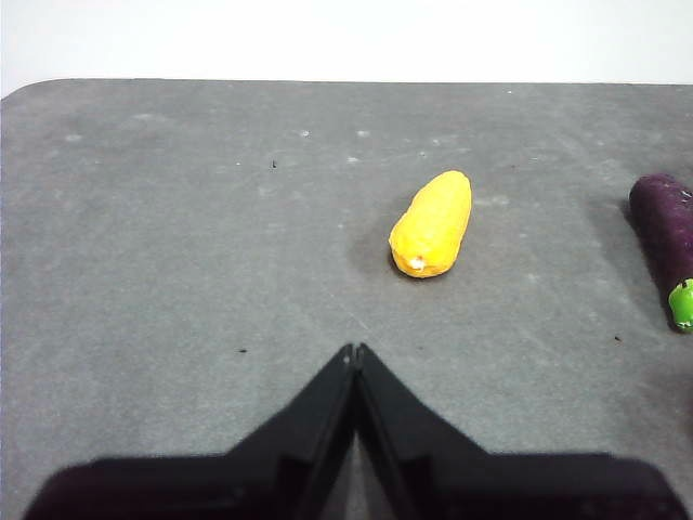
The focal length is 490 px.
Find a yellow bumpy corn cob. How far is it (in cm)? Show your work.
Location: (432, 225)
Endpoints: (403, 213), (464, 233)
Apparent size = √((464 − 403)² + (233 − 213)²) = 64 px
Physical size ≈ 4.5 cm
Depth = focal length × physical size ÷ apparent size = 490 × 4.5 ÷ 64 = 34.5 cm
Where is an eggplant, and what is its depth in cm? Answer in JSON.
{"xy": [667, 244], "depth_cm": 33.9}
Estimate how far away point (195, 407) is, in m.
0.25
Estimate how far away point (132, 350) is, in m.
0.28
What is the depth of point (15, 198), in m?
0.41
